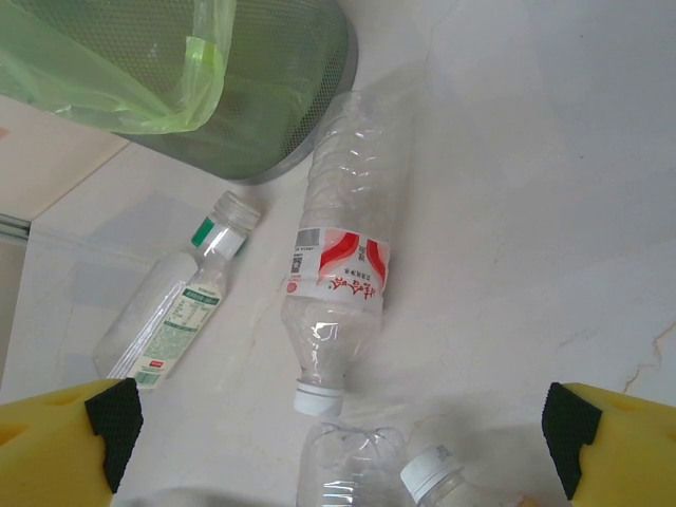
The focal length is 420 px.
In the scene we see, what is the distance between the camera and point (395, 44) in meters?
0.365

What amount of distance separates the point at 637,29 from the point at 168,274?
388 mm

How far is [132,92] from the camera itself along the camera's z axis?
244 mm

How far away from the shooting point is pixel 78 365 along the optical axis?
53.0 cm

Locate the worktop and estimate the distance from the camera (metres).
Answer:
(528, 211), 0.262 metres

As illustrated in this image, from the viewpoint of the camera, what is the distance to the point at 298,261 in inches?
11.01

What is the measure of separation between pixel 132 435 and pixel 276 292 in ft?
0.900

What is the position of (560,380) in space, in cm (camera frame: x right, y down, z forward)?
(12.4, 7.0, 22.8)

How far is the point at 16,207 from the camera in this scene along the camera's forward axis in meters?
0.766

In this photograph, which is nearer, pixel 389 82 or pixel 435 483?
pixel 435 483

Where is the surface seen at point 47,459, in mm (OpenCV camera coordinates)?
(-47, 34, 67)

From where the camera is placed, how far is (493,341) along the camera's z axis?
0.830 feet

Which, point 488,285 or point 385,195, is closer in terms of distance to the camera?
point 488,285

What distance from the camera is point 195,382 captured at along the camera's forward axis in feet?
1.295

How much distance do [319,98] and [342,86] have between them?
1.19 inches

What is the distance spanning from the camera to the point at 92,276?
1.886 feet

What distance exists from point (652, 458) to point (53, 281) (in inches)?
30.04

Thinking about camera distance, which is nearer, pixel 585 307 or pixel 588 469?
pixel 588 469
